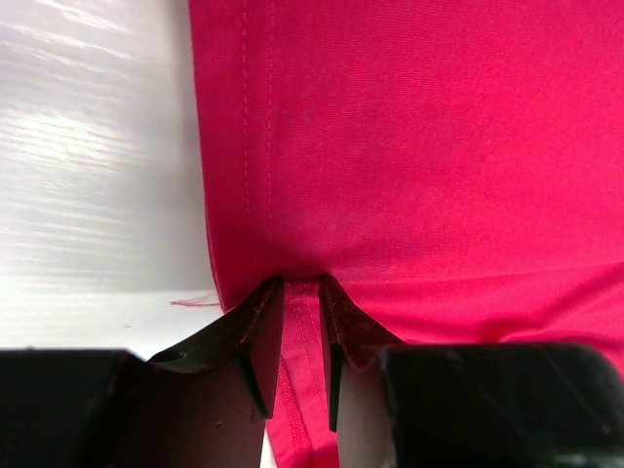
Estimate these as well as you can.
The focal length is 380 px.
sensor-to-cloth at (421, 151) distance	125 millimetres
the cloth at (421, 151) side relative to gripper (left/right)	right
